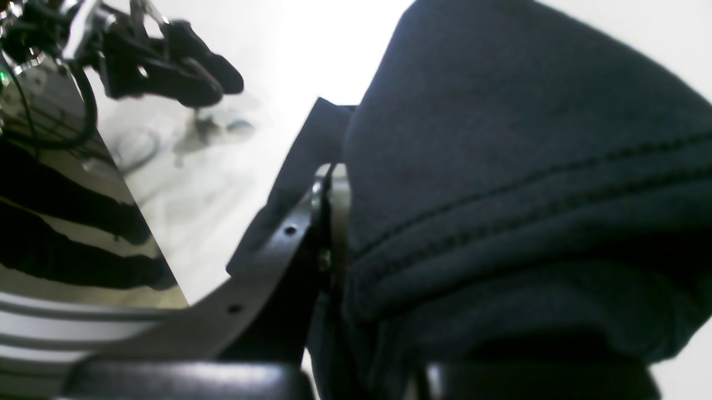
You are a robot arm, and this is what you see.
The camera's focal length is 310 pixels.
distance from camera to the spot at pixel (x=184, y=259): 0.313m
the spot at pixel (x=184, y=40) depth estimate: 0.292m
sensor-to-spot at pixel (x=240, y=20) distance: 0.405m
the spot at pixel (x=132, y=69) vs the spot at pixel (x=191, y=146) nearer: the spot at pixel (x=132, y=69)
